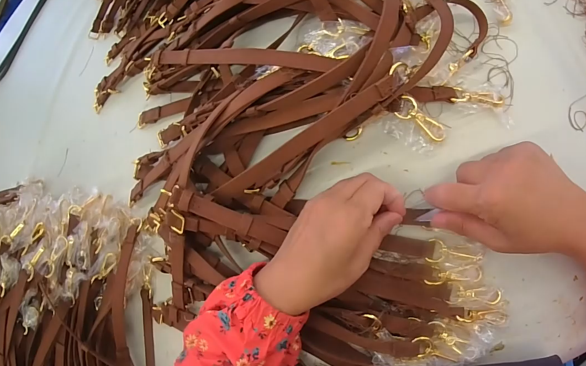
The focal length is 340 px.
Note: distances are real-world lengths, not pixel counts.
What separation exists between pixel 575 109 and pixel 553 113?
2.7 centimetres

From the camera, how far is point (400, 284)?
0.929 feet

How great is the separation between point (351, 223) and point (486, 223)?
10.5cm

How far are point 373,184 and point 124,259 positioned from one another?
30.2 cm

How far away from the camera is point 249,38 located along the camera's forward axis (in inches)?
15.23

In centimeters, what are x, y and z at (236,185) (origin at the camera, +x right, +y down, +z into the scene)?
(-5.5, 0.2, 32.6)

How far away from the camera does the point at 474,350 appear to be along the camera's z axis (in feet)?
0.785

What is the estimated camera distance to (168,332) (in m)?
0.378

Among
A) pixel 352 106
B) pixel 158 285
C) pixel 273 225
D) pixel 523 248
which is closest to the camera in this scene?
pixel 523 248

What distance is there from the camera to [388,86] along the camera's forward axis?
0.888ft

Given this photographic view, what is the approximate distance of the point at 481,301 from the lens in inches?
10.20

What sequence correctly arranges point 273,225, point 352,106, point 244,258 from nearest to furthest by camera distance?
point 352,106
point 273,225
point 244,258

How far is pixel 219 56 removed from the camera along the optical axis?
34.1 centimetres

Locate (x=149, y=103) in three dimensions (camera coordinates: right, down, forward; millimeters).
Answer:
(-198, -108, 422)

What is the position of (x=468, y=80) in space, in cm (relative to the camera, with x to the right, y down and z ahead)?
(16.4, -10.4, 28.7)

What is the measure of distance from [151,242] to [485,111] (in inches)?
15.78

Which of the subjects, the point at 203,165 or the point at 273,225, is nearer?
the point at 273,225

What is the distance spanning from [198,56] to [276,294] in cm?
26.5

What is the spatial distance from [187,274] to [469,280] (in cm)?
28.9

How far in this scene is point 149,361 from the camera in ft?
1.247

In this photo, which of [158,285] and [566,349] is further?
[158,285]

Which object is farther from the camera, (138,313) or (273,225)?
(138,313)

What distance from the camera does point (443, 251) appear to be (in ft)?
0.919
